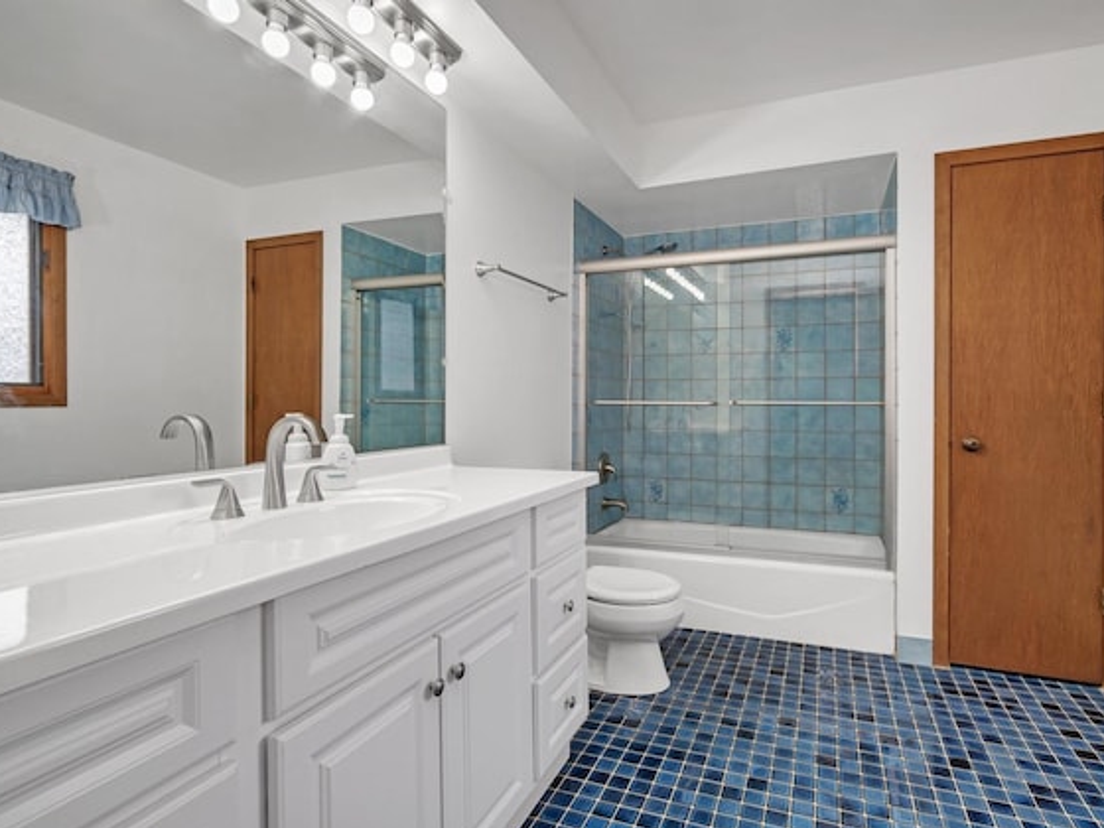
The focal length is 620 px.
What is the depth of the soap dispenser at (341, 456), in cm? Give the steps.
Endpoints: (335, 413), (339, 490)
Real size ≈ 19.3 cm
Size in pixels = √((339 − 335)² + (490 − 413)²) = 77 px
Depth = focal length × real size ÷ size in pixels = 620 × 19.3 ÷ 77 = 155.4 cm
